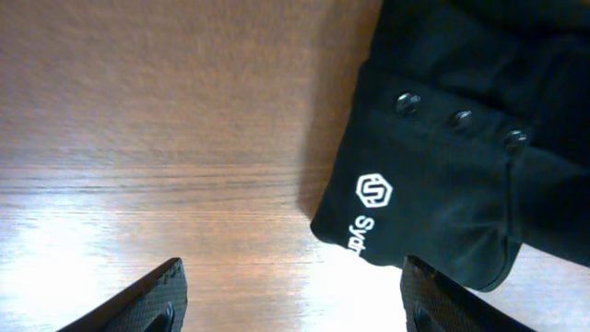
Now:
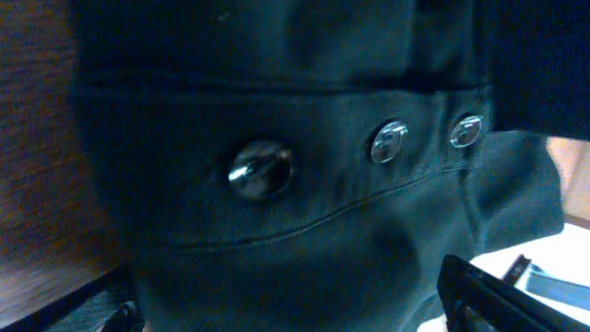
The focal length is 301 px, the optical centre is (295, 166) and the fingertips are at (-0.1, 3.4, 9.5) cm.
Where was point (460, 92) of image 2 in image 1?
[513, 116]
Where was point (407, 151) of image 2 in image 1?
[470, 129]
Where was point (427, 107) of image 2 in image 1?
[485, 112]
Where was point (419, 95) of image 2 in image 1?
[482, 105]
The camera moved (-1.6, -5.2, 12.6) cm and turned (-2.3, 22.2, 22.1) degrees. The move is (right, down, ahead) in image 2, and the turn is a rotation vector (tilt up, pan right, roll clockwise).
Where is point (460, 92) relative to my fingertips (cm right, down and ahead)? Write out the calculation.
In image 1: (513, 116)
Lens distortion: small
Corrected for the turn = (513, 116) rotated by (2.3, -22.2, -22.1) degrees = (342, 65)
Shift in x = 342 − 460 = -118 px
Pixels from centre = 342 − 295 = 47 px
Depth = (focal length × move right − pixels from centre × move ahead) / shift = (301 × (-1.6) − 47 × 12.6) / (-118) = (-481.6 − 592.2) / (-118) = -1073.8 / (-118) = 9.1 cm
Right of the camera = (x − centre x) × depth / focal length = (460 − 295) × 9.1 / 301 = 5.0 cm
Down from the camera = (y − centre y) × depth / focal length = (92 − 166) × 9.1 / 301 = -2.2 cm
From the fingertips = (right, down, depth) − fingertips = (5.0, -2.2, 9.1) − (-0.1, 3.4, 9.5) = (5.1, -5.6, -0.4) cm
If I closed now, would that point be between the fingertips? no
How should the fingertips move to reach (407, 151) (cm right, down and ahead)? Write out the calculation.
In image 1: (470, 129)
Lens distortion: small
Corrected for the turn = (470, 129) rotated by (2.3, -22.2, -22.1) degrees = (316, 86)
Shift in x = 316 − 407 = -91 px
Pixels from centre = 316 − 295 = 21 px
Depth = (focal length × move right − pixels from centre × move ahead) / shift = (301 × (-1.6) − 21 × 12.6) / (-91) = (-481.6 − 264.6) / (-91) = -746.2 / (-91) = 8.2 cm
Right of the camera = (x − centre x) × depth / focal length = (407 − 295) × 8.2 / 301 = 3.1 cm
Down from the camera = (y − centre y) × depth / focal length = (151 − 166) × 8.2 / 301 = -0.4 cm
From the fingertips = (right, down, depth) − fingertips = (3.1, -0.4, 8.2) − (-0.1, 3.4, 9.5) = (3.2, -3.8, -1.3) cm
If I closed now, would that point be between the fingertips? no
